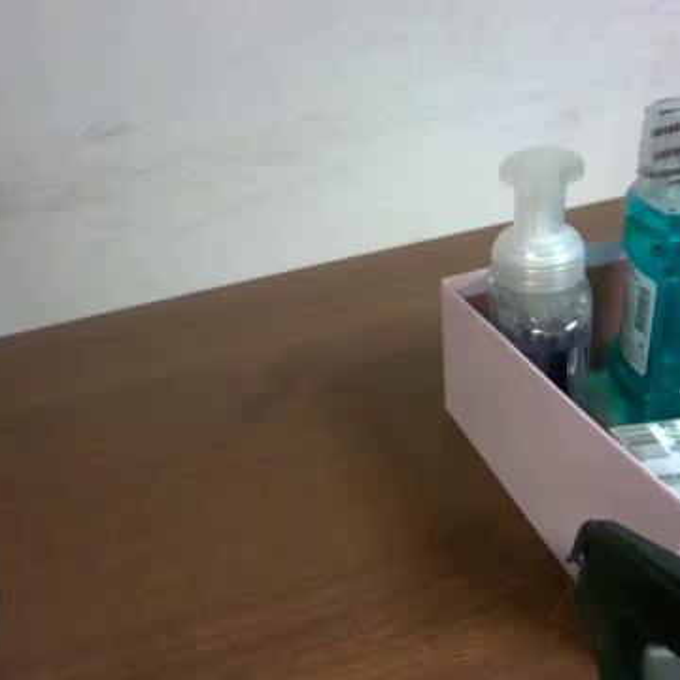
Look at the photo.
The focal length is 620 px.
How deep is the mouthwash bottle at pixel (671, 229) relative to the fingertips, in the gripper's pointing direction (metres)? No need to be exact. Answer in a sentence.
Ignoring sideways offset, the mouthwash bottle at pixel (671, 229) is ahead of the fingertips along the gripper's axis by 0.21 m.

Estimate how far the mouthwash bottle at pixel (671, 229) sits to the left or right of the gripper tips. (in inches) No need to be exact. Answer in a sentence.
The sideways correction needed to align the end effector with the mouthwash bottle at pixel (671, 229) is 7 in to the right.

